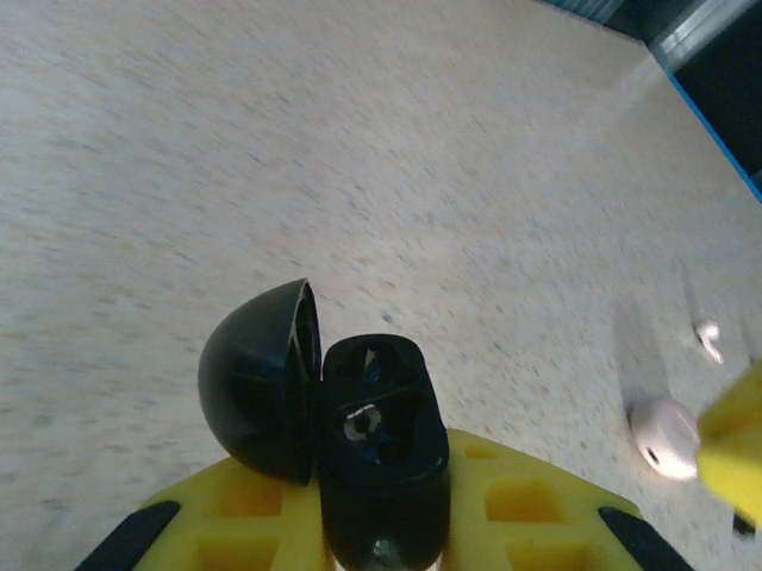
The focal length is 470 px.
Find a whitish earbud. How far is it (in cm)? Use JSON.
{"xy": [709, 339], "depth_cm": 37.4}
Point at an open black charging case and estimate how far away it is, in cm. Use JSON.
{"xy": [381, 446], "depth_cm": 7.2}
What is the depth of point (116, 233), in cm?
19.9
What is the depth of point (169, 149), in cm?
23.3
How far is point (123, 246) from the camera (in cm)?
19.8
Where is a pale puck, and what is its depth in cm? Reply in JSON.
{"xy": [663, 437], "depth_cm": 27.0}
